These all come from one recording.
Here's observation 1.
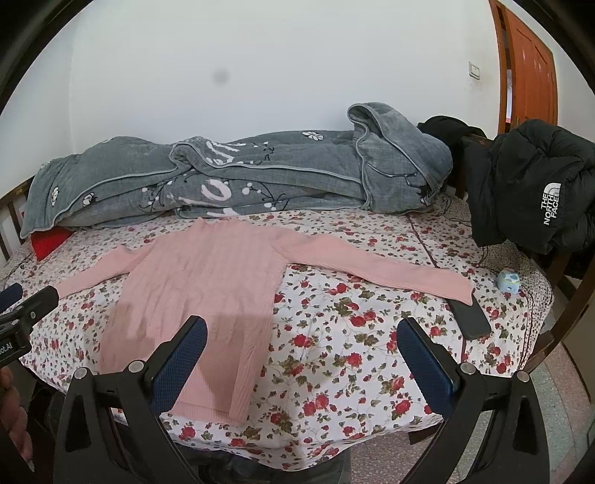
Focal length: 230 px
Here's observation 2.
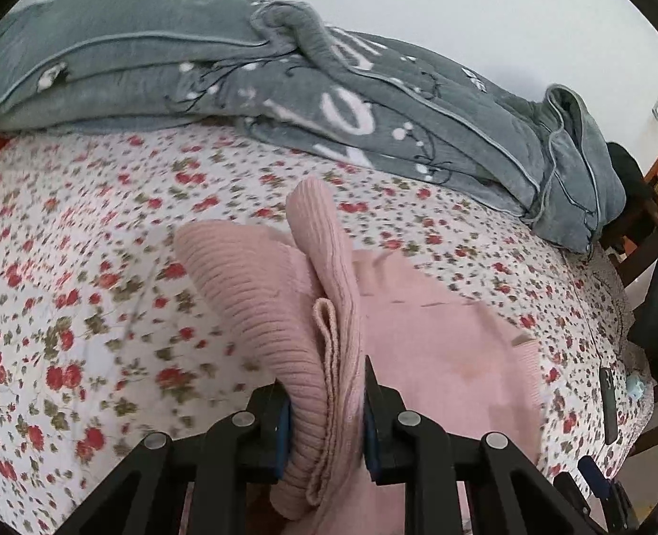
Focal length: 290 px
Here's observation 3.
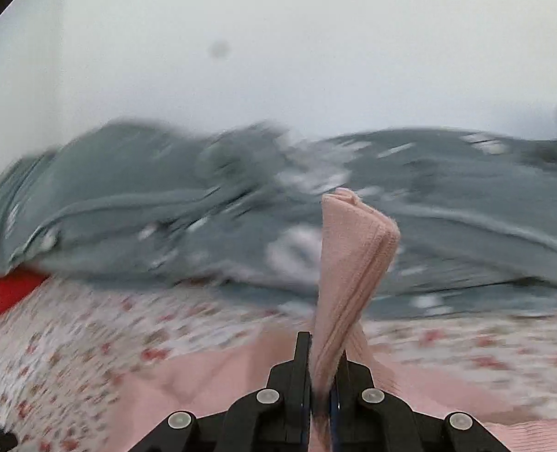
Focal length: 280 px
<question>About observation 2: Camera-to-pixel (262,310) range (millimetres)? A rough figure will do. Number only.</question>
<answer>101</answer>
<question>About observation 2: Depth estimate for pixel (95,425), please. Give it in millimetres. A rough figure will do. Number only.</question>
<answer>145</answer>
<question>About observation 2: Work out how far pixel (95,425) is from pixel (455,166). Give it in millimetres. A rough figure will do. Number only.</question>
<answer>610</answer>
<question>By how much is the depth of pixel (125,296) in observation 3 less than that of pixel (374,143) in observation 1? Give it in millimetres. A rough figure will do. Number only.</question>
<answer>159</answer>
